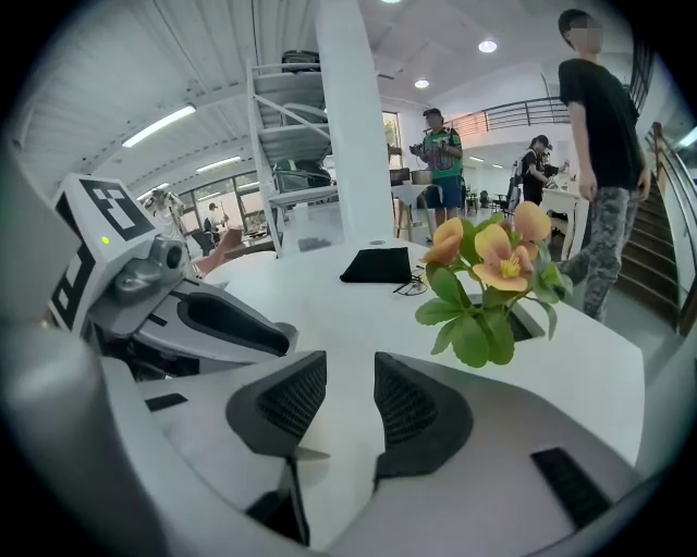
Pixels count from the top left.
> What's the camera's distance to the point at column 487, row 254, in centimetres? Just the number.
8.8
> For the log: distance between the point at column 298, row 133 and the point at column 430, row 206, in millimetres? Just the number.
1501
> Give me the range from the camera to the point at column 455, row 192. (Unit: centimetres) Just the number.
143.4
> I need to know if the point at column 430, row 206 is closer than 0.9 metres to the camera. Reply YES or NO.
NO
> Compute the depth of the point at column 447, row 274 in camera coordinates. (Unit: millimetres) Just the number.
102
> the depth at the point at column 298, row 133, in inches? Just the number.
34.2
